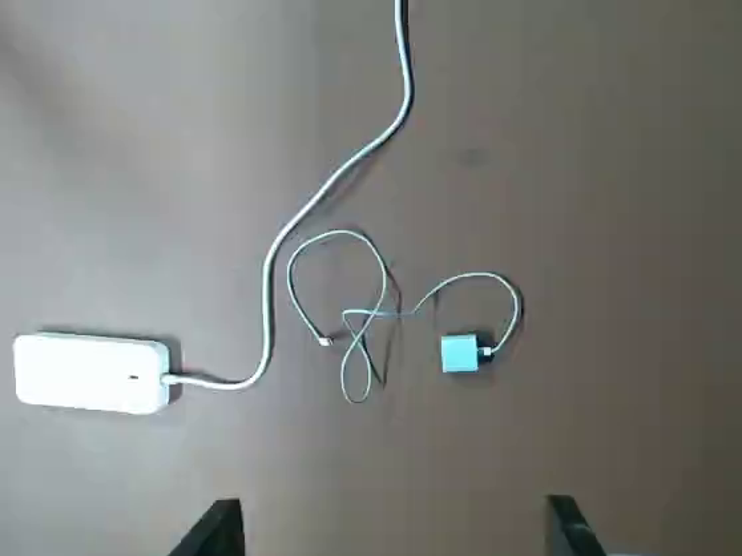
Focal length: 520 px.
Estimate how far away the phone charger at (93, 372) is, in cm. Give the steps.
Physical span ≈ 18.6 cm
Edge pixels: (15, 366), (161, 379)
Span in pixels = √((161 - 15)² + (379 - 366)²) = 147 px
Distance from the camera = focal length × physical span / span in pixels = 520 × 18.6 / 147 = 65.8 cm
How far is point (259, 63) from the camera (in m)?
0.593
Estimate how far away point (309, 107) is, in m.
0.598
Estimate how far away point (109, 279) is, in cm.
64.1
